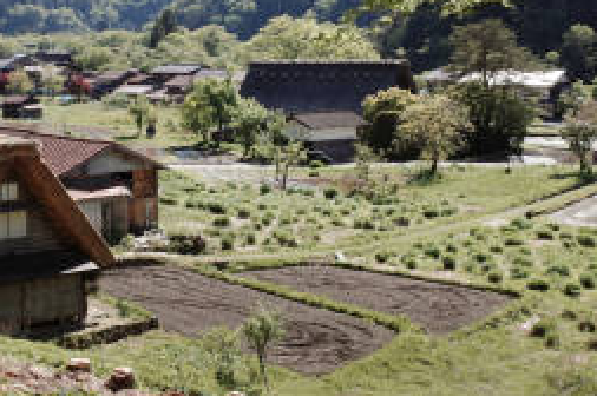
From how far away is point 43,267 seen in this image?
16.7 meters

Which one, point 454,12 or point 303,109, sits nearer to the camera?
point 454,12

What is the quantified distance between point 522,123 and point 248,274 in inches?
1607

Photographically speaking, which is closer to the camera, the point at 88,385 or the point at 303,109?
the point at 88,385

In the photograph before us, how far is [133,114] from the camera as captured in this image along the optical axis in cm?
6934

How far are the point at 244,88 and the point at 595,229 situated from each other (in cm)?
4199

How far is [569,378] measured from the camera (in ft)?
57.9

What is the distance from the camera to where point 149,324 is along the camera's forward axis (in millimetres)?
19255

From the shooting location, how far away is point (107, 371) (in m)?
12.1

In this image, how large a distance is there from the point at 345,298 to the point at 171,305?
5.34m

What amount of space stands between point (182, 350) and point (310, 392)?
2747mm

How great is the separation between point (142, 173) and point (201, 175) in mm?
16520

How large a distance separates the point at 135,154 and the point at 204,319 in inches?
485

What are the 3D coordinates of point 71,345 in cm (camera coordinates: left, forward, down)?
(491, 1671, 316)

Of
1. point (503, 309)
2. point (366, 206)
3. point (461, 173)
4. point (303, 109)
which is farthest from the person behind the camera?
point (303, 109)

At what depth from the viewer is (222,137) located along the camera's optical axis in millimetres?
66340

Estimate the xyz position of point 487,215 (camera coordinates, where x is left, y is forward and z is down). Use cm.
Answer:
(-909, 3970, 74)

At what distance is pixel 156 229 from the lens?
32.5m

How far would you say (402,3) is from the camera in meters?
8.36

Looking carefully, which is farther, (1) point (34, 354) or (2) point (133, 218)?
(2) point (133, 218)

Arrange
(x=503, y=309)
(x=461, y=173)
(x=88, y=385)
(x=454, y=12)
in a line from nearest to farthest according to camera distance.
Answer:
(x=454, y=12)
(x=88, y=385)
(x=503, y=309)
(x=461, y=173)

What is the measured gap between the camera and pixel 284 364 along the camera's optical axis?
17768mm

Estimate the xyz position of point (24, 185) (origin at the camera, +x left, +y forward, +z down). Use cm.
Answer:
(602, 1653, -27)
